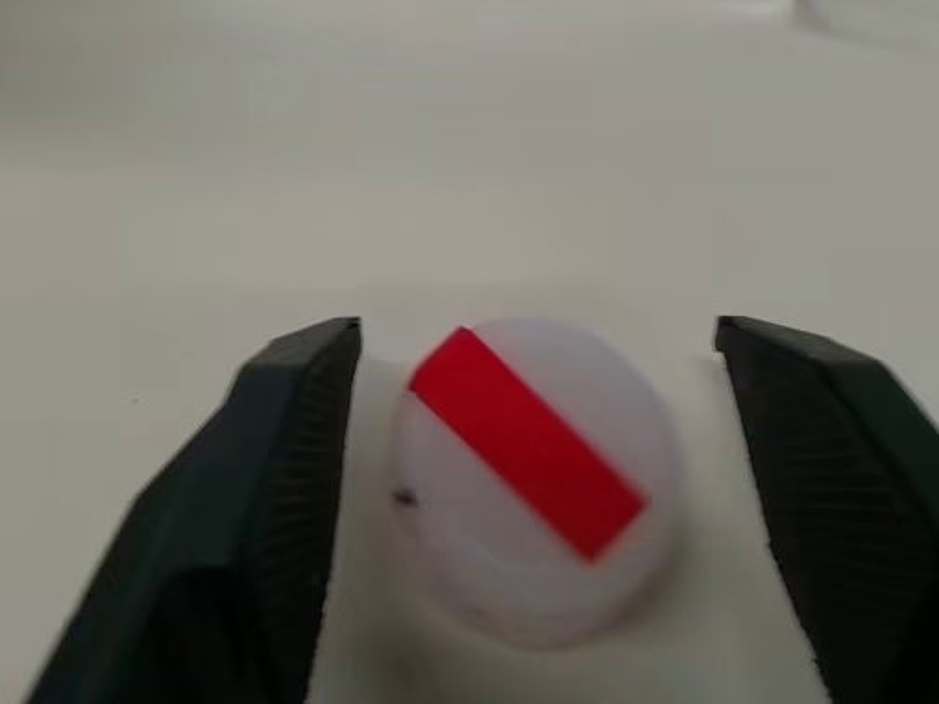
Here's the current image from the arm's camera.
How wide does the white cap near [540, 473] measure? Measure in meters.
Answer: 0.035
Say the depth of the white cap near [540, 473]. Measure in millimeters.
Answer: 85
